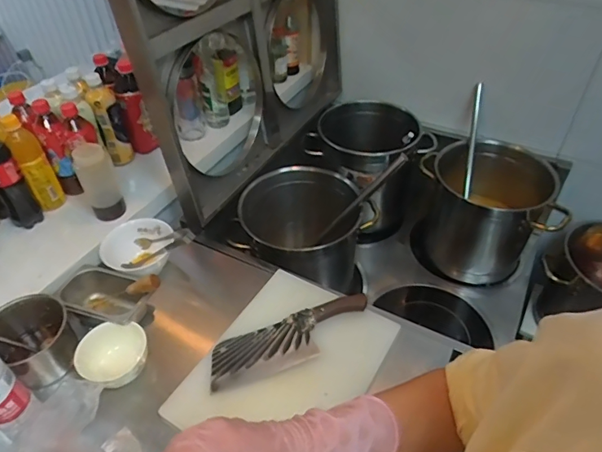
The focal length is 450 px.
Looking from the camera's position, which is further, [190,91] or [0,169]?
[190,91]

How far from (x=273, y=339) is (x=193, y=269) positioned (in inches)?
18.04

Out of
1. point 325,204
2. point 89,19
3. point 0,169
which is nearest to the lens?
point 0,169

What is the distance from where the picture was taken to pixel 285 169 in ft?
3.858

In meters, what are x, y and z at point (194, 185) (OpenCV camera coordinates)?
(-0.235, -0.089, 1.002)

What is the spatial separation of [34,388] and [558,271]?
130.4cm

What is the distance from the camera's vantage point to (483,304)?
1329 mm

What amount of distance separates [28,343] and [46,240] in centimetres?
25.4

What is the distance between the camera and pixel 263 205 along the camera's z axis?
1264 mm

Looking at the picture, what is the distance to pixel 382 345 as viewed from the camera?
813 millimetres

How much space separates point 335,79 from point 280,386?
1126mm

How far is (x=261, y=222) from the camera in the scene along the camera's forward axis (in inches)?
50.42

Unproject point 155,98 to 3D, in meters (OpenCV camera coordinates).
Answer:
(-0.280, -0.245, 0.871)

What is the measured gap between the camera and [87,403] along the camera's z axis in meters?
0.649

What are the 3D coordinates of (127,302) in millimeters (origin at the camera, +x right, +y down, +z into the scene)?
(-336, 148, 879)

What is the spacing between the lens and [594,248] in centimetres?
149.4

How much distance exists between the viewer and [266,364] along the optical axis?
2.513 feet

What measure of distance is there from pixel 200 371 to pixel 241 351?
0.076m

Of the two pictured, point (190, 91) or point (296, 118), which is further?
point (296, 118)

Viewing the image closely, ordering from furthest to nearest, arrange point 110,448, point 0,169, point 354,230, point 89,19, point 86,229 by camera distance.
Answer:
1. point 89,19
2. point 354,230
3. point 86,229
4. point 0,169
5. point 110,448

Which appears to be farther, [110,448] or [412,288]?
[412,288]

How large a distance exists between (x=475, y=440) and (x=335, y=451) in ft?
0.364

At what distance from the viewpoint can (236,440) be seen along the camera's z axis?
1.056 ft
